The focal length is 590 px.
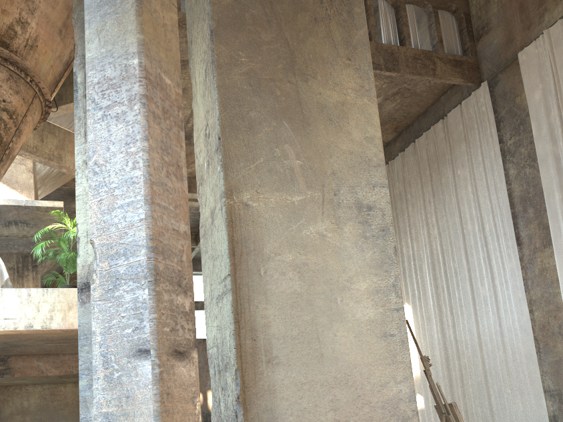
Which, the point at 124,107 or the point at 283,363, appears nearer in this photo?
the point at 124,107

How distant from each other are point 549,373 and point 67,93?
10.2m

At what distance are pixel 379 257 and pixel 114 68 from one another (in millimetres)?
1860

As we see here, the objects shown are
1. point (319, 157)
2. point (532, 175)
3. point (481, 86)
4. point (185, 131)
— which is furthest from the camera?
point (185, 131)

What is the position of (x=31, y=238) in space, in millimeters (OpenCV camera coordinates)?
(-5830, 630, 13594)

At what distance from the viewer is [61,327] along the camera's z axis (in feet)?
31.4

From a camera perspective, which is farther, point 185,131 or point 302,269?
point 185,131

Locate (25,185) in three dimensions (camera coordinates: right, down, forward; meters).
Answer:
(-5.29, -0.53, 12.21)

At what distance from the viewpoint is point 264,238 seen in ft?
11.1

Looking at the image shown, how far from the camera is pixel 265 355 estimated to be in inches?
123

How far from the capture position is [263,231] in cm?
339

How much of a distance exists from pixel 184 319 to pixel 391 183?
15.6 m

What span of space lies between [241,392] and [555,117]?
10.9 metres

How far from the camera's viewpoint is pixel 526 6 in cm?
1333

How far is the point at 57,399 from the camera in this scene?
2340cm

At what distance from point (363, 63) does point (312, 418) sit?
2.35m

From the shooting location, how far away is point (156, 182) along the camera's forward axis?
2484mm

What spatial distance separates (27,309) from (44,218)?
3460 millimetres

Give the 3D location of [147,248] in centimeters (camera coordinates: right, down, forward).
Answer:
(-54, 15, 233)

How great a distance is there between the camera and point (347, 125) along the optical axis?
3.87 metres

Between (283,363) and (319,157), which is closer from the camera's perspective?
(283,363)

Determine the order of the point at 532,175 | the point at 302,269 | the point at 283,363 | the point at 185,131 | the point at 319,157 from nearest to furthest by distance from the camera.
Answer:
the point at 283,363 < the point at 302,269 < the point at 319,157 < the point at 532,175 < the point at 185,131

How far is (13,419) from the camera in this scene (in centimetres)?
2255
